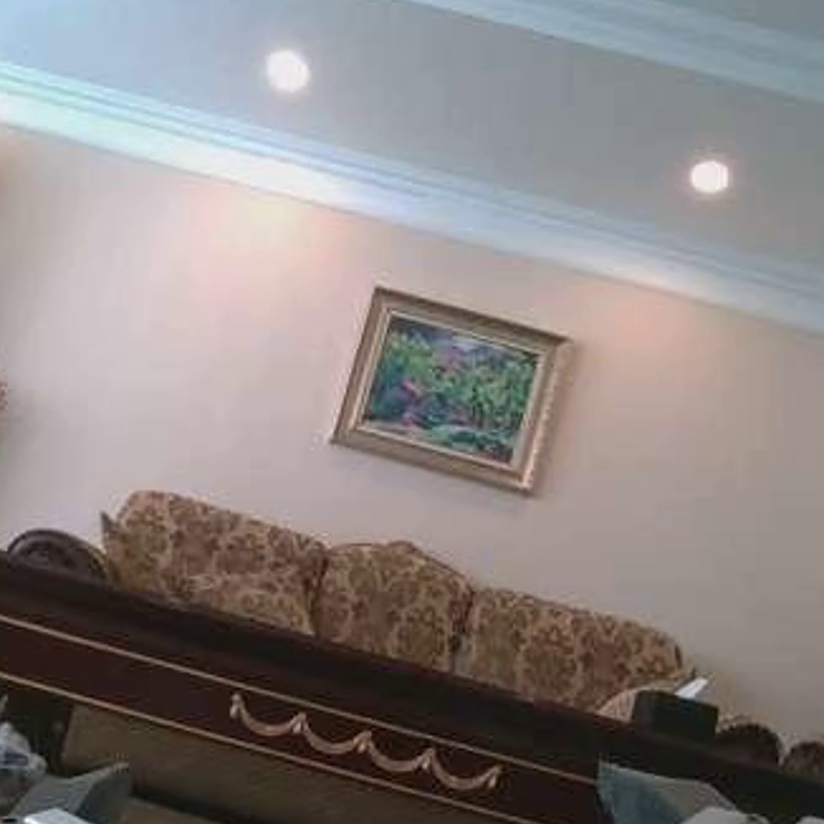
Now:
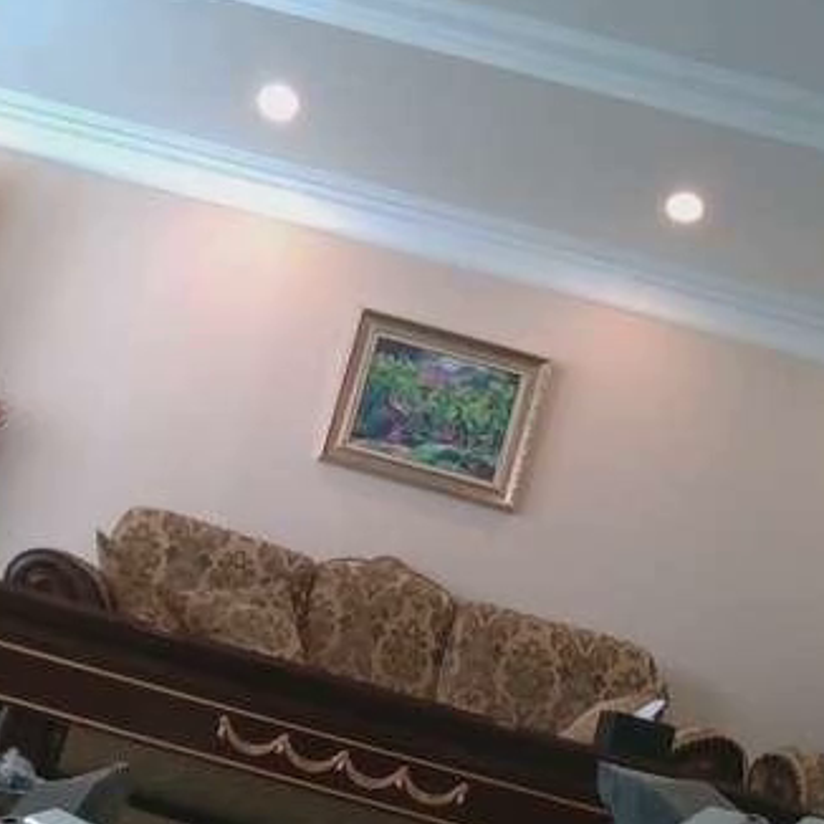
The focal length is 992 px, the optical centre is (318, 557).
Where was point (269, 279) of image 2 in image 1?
[278, 256]
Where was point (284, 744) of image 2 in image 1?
[301, 724]
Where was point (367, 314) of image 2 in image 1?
[380, 293]
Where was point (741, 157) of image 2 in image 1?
[771, 122]
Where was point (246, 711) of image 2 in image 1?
[263, 690]
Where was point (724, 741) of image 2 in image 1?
[758, 729]
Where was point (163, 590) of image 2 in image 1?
[169, 574]
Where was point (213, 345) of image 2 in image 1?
[220, 324]
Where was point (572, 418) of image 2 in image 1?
[592, 398]
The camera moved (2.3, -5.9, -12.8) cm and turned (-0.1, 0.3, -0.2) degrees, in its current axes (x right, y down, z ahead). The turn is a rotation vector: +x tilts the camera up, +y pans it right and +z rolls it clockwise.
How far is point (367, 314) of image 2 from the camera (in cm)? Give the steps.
Match in image 1: (380, 293)
Lens distortion: small
With the camera's turn undone = (380, 293) rotated by (0.1, -0.3, 0.2) degrees = (376, 291)
Parallax in y = 291 - 314 = -23 px
Pixels from centre = 291 - 557 = -266 px
Depth = (focal length · move down - pixels from centre · move ahead) / parallax = (992 · (-5.9) - (-266) · (-12.8)) / (-23) = (-5852.8 - 3404.8) / (-23) = -9257.6 / (-23) = 402.5 cm
